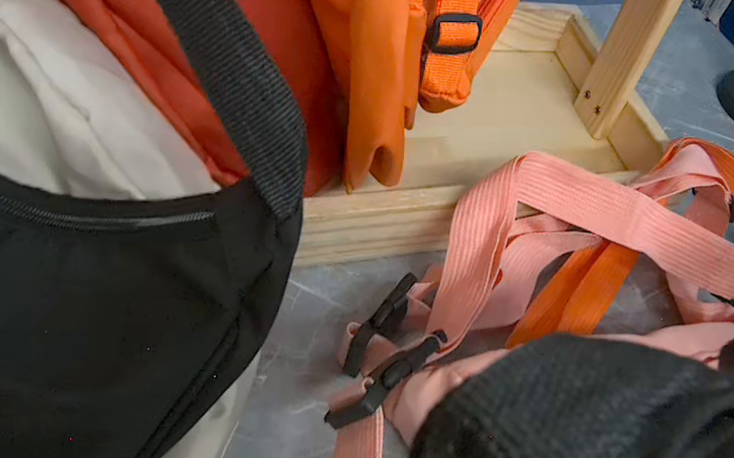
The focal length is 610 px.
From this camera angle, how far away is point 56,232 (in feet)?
0.816

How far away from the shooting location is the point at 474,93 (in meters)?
0.577

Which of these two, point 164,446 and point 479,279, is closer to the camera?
point 164,446

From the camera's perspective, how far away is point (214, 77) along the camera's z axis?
18.7 cm

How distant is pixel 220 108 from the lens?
0.191 m

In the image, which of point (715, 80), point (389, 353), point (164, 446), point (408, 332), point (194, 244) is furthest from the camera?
point (715, 80)

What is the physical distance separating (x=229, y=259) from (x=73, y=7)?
0.135 m

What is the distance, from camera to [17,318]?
23.8 centimetres

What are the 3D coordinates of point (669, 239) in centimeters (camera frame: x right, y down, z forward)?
(22.0, 0.7, 41.8)

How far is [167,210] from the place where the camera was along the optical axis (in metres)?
0.230

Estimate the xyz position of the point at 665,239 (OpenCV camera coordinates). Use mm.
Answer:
(216, 8, 417)

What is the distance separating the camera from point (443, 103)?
36.6cm

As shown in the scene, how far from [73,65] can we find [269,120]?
0.333 ft

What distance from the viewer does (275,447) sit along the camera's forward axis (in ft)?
1.176

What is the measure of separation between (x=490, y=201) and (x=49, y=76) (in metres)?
0.257

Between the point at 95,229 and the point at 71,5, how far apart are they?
0.303ft

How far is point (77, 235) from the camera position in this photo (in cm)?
24.8

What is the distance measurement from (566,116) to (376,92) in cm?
33.6

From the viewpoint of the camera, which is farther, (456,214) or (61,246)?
(456,214)

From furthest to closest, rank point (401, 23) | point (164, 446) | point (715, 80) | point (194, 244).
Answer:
point (715, 80) → point (401, 23) → point (164, 446) → point (194, 244)

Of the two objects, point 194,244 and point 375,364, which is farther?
point 375,364

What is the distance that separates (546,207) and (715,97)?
0.373 metres

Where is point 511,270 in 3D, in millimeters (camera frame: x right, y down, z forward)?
(104, 28, 425)
